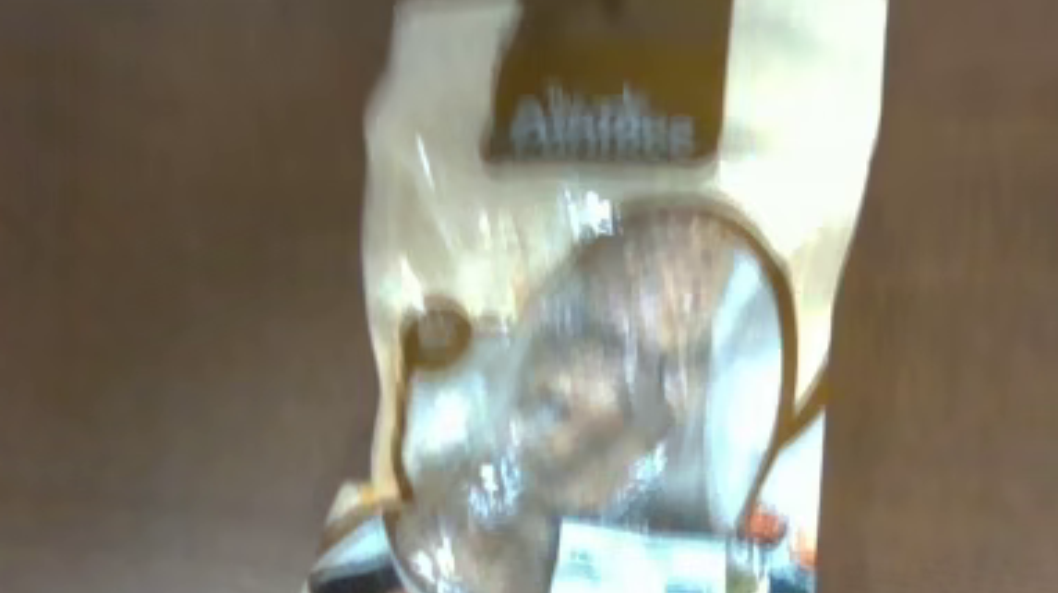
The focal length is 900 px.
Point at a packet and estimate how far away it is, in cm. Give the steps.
Location: (621, 126)
Edges: (372, 327), (823, 381)
Size in the image = √((823 − 372)² + (381 − 327)²) = 454 px
Physical size ≈ 14.2 cm
Depth = focal length × physical size / size in the image = 900 × 14.2 / 454 = 28.1 cm
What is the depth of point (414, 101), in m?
0.299
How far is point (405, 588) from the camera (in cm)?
26.6
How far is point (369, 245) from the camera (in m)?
0.307
